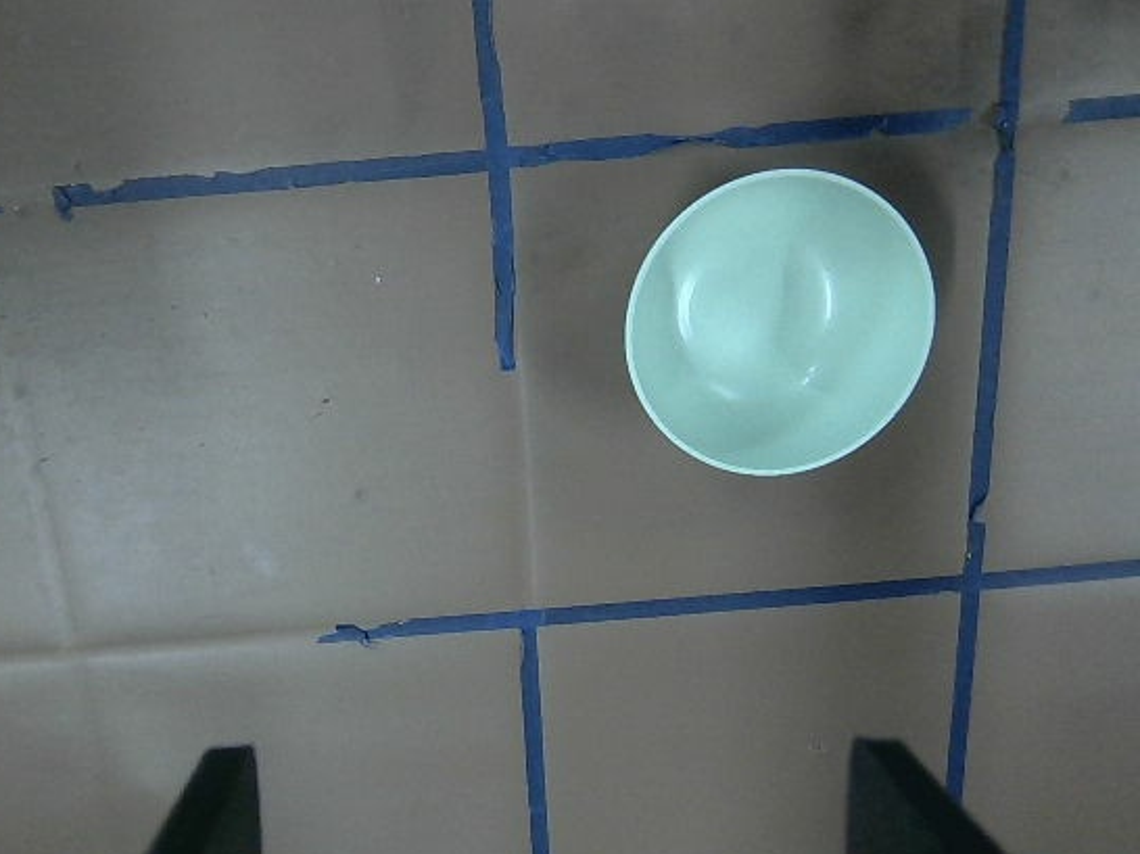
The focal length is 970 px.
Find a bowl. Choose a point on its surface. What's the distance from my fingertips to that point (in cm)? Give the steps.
Where the fingertips would meet: at (550, 771), depth ≈ 16.0 cm
Bowl: at (779, 320), depth ≈ 46.4 cm
Forward = object depth − fingertip depth = 46.4 − 16.0 = 30.4 cm
Right of the fingertips ≈ 13.1 cm
Down from the fingertips ≈ -10.3 cm
Total distance = √(forward² + right² + down²) = √(30.4² + 13.1² + (-10.3)²) = 34.7 cm
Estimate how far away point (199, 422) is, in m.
0.480
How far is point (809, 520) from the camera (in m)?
0.501
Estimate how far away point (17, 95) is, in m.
0.434
